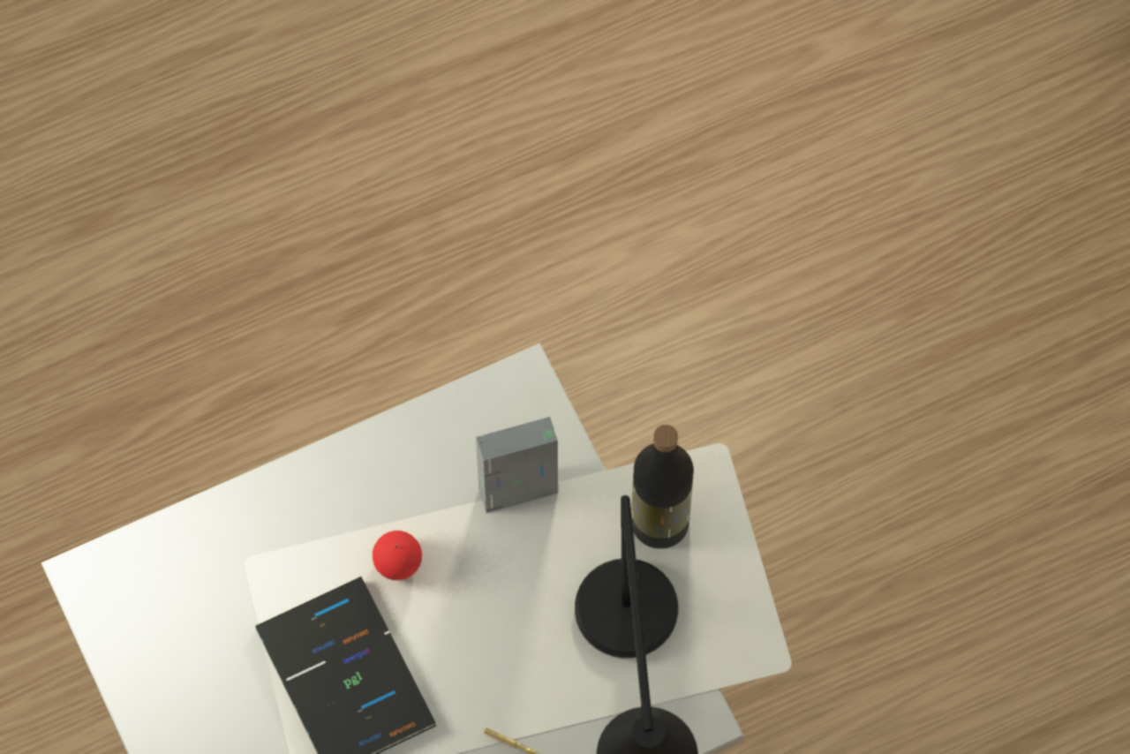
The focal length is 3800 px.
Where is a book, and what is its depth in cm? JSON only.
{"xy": [345, 673], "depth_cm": 485.0}
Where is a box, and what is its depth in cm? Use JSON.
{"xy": [517, 464], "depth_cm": 482.4}
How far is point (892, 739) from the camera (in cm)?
564.7
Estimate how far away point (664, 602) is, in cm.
488.4
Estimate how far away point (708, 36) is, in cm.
609.9
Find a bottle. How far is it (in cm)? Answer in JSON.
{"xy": [662, 491], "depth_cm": 475.1}
